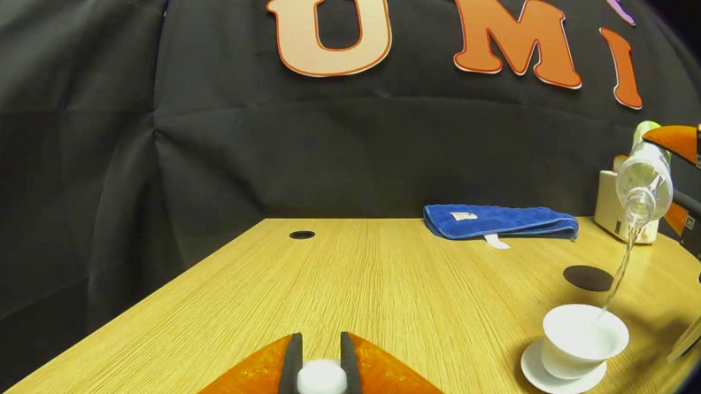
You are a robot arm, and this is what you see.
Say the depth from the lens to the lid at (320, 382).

9 centimeters

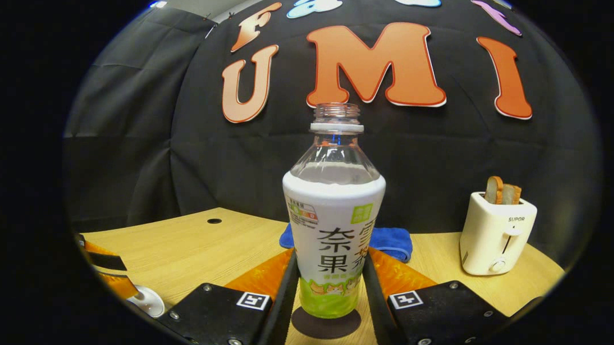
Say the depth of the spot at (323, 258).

10 centimeters

